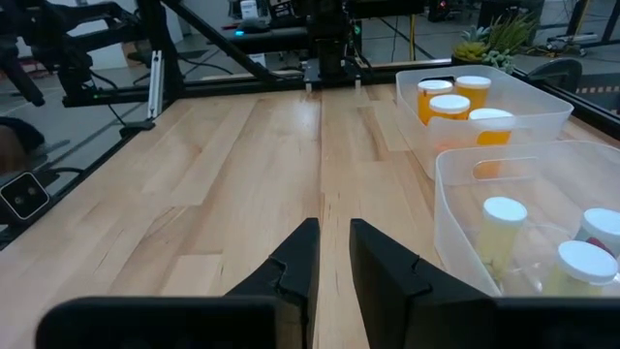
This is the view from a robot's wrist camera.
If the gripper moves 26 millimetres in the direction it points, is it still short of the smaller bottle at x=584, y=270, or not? Yes
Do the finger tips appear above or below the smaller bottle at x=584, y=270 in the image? Above
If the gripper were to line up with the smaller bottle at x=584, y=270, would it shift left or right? Right
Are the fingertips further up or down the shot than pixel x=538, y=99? Down
